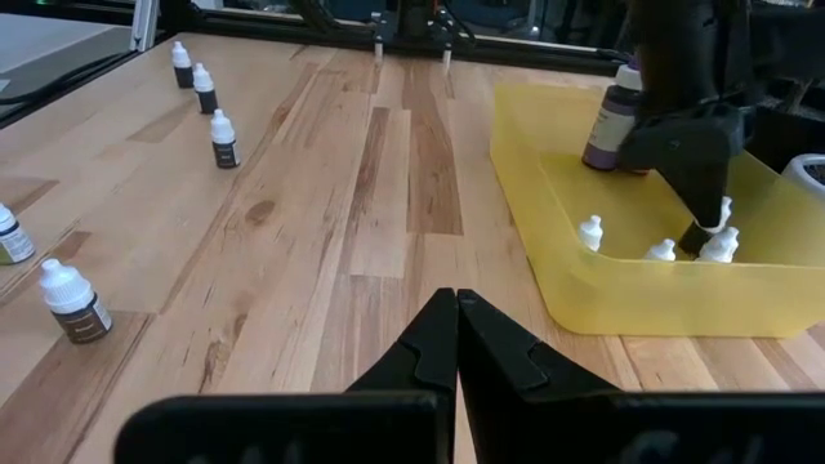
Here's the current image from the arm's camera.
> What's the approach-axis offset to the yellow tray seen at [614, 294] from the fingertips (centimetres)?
Roughly 10.6 cm
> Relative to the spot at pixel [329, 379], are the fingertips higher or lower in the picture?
Higher
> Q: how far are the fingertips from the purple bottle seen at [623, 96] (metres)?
Roughly 0.358 m
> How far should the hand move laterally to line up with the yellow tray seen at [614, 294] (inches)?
4.0 in to the right
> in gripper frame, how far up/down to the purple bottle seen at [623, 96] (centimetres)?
4.0 cm up
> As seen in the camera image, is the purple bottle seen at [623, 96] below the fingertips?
No
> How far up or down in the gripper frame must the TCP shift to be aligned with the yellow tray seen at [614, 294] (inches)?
2.2 in down
